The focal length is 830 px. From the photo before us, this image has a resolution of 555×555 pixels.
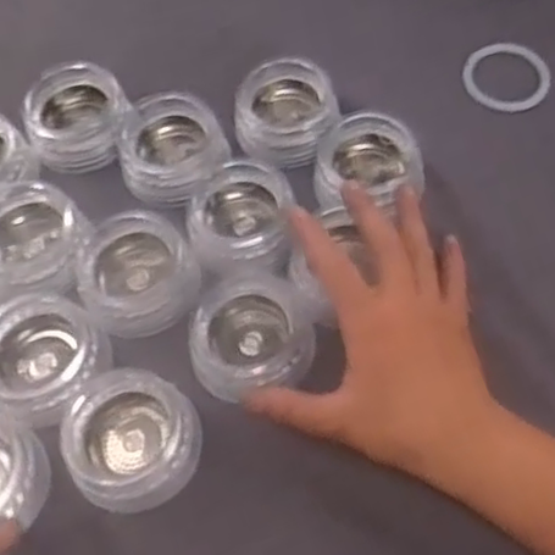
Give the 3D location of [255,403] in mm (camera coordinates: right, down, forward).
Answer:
(-10, 60, 413)

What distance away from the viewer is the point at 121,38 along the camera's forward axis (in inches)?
23.99

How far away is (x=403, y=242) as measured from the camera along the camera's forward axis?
0.43 meters

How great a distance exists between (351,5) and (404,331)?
0.27 metres

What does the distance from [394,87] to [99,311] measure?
235 millimetres

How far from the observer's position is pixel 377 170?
0.49 meters

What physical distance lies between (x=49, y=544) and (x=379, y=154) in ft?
0.90

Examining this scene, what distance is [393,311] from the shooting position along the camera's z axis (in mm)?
406

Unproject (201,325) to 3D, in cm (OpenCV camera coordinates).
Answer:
(-3.9, 2.4, 44.6)

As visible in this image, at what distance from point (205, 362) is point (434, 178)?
174 mm

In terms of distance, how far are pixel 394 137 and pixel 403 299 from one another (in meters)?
0.12

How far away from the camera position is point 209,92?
59.4cm

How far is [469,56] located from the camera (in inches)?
20.66

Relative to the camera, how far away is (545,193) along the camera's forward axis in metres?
0.48

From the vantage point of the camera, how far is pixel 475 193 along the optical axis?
19.09 inches

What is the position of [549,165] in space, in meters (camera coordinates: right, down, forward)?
(0.165, -0.068, 0.489)

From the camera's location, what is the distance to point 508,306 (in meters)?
0.46

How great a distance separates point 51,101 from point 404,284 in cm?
25.6
